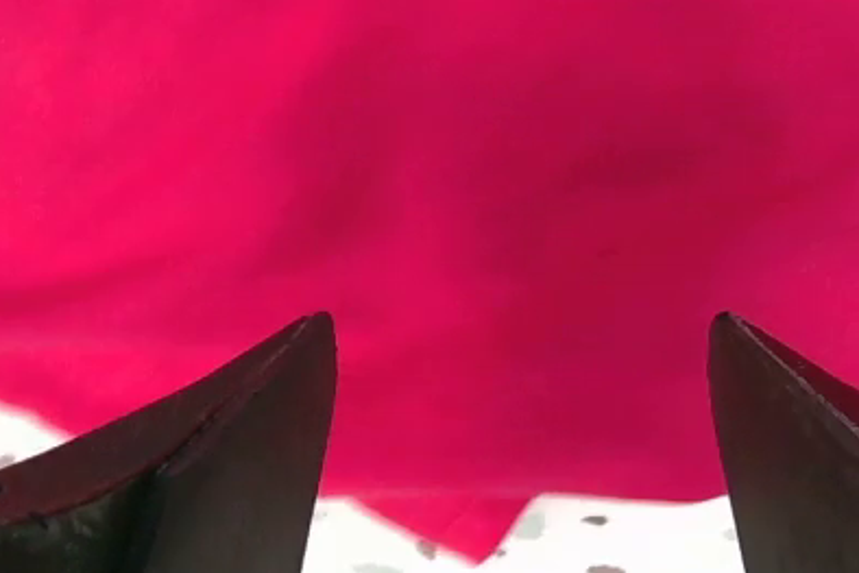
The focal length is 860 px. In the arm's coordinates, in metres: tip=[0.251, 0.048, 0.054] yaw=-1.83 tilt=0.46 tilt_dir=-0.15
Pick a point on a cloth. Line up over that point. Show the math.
Cloth: pixel (537, 33)
Spot straight below the gripper: (532, 230)
Offset right in the image ≈ 0.001 m
Offset up in the image ≈ 0.044 m
Image right, in the arm's axes = (cos(yaw), sin(yaw)) = (cos(-1.83), sin(-1.83)) = (-0.256, -0.967)
Image up, in the arm's axes = (-sin(yaw), cos(yaw)) = (0.967, -0.256)
Move = offset right × image right + offset up × image up = 0.001 × (-0.256, -0.967) + 0.044 × (0.967, -0.256) = (0.042, -0.012) m
Goal = tip + move = (0.251, 0.048) + (0.042, -0.012) = (0.293, 0.036) m
Length of the move = √(0.042² + (-0.012)²) = 0.044 m
Lined up already (within 0.02 m)? 0.044 ≥ 0.02, so no
